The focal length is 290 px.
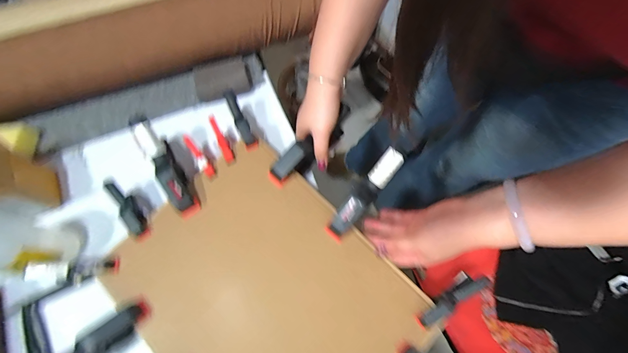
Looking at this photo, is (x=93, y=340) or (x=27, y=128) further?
(x=27, y=128)

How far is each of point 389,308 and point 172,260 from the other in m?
0.326

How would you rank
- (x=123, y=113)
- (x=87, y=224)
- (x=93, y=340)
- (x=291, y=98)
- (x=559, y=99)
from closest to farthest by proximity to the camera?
1. (x=93, y=340)
2. (x=559, y=99)
3. (x=87, y=224)
4. (x=123, y=113)
5. (x=291, y=98)

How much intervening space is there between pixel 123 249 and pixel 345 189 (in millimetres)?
938

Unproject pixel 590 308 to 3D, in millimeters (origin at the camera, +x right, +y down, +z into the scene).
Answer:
(659, 313, 699)

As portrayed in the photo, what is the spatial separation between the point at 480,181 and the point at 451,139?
4.87 inches

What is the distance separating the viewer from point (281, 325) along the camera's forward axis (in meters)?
0.449

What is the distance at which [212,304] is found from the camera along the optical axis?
44.1 cm

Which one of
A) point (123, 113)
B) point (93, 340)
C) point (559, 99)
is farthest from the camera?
point (123, 113)

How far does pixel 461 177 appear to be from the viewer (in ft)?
2.363

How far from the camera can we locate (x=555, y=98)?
0.419 meters

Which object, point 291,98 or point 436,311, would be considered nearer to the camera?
point 436,311

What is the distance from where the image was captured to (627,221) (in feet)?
0.897

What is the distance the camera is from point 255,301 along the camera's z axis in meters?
0.459

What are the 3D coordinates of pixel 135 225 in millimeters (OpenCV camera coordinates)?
(-266, 73, 438)

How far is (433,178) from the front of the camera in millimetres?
842

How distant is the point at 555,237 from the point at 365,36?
1.099 feet

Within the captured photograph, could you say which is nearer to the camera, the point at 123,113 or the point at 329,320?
the point at 329,320

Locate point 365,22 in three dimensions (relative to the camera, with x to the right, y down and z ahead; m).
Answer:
(0.068, -0.205, 0.391)

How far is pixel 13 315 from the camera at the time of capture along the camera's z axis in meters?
0.434

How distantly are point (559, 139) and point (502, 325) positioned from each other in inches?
18.74

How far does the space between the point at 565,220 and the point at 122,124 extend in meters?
0.687

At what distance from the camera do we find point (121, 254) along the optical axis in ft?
1.374
